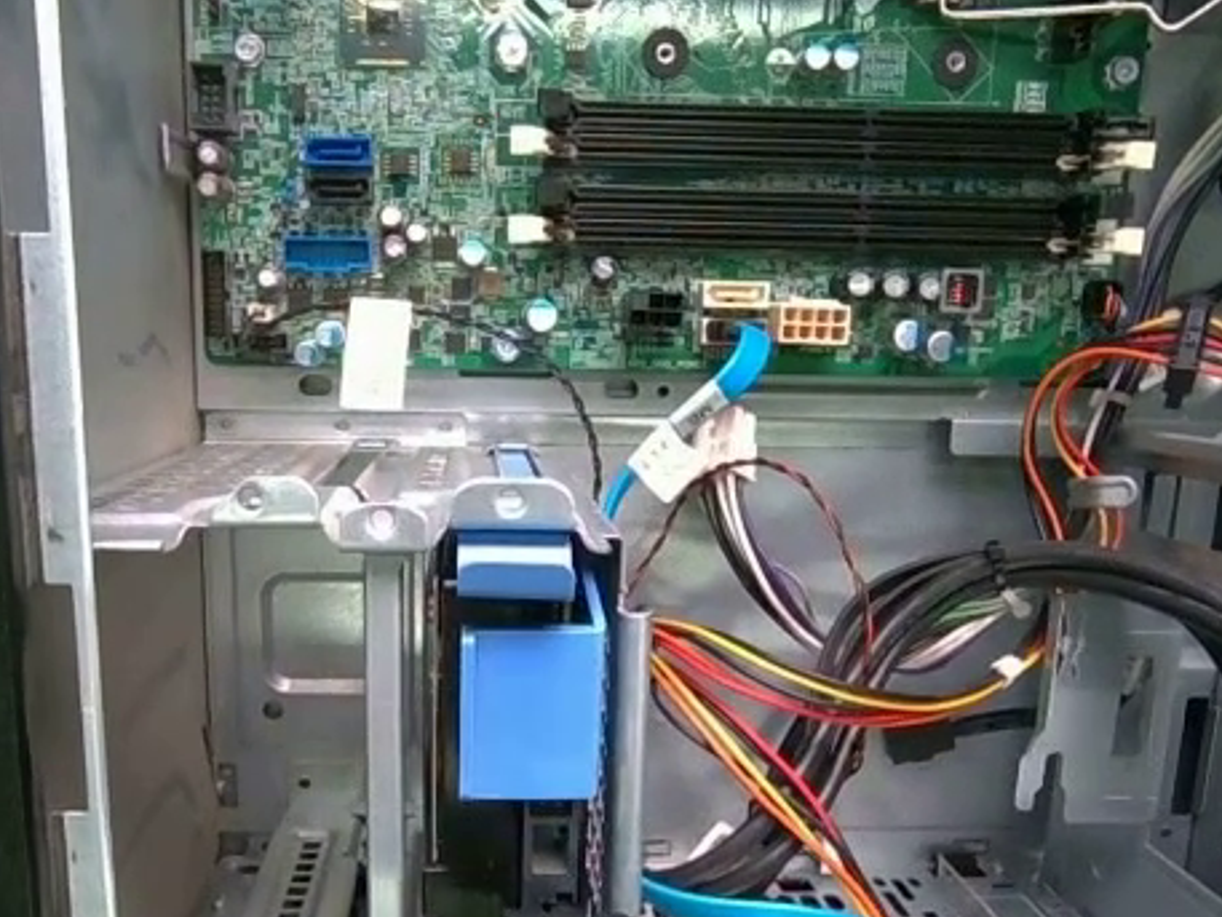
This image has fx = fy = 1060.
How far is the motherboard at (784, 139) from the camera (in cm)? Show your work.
Physical size ≈ 23.6 cm
Endpoints: (193, 139), (1145, 139)
Apparent size = 1145 - 193 = 952 px
Distance = focal length · physical size / apparent size = 1060 · 23.6 / 952 = 26.3 cm
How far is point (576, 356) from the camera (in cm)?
28.0
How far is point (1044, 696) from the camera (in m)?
0.258
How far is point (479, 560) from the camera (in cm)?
14.4
